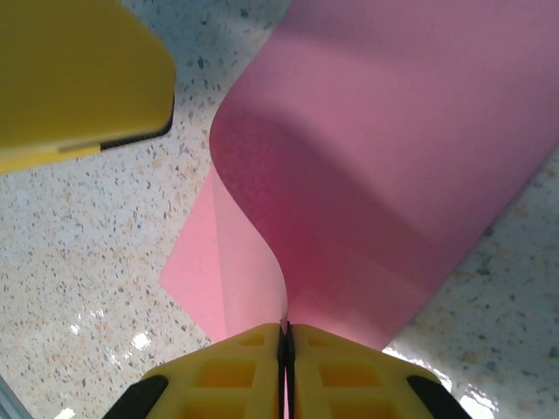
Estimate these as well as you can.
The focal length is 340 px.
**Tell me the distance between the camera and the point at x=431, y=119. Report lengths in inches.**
Looks like 4.0 inches.

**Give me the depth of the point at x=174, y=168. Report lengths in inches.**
Estimated at 6.0 inches.

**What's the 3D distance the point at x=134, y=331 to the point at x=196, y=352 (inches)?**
The distance is about 4.8 inches.

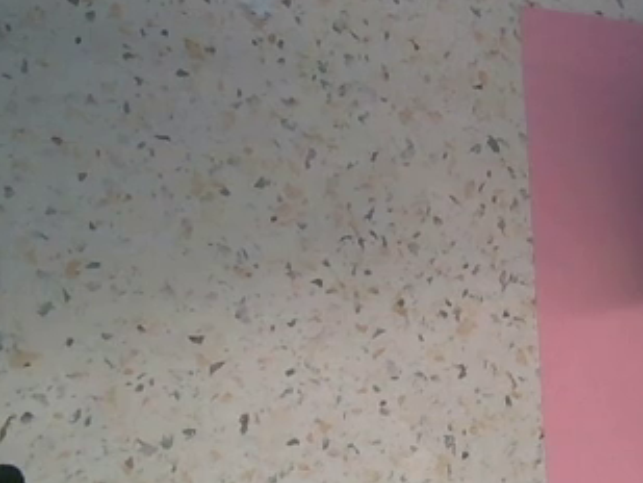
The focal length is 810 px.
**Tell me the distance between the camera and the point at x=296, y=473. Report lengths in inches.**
Looks like 7.4 inches.

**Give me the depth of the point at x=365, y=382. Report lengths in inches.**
Estimated at 7.8 inches.

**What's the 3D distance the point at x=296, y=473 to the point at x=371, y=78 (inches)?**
The distance is about 3.8 inches.

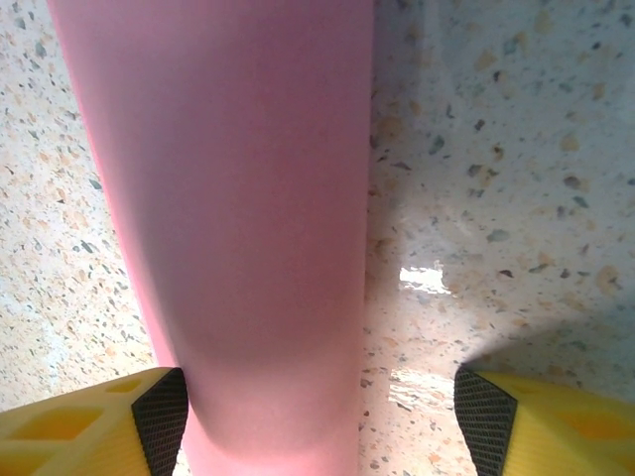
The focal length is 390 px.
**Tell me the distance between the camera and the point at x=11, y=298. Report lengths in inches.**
Looks like 6.5 inches.

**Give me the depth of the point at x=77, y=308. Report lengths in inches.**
Estimated at 5.8 inches.

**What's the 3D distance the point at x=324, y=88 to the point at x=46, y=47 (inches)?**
The distance is about 3.0 inches.

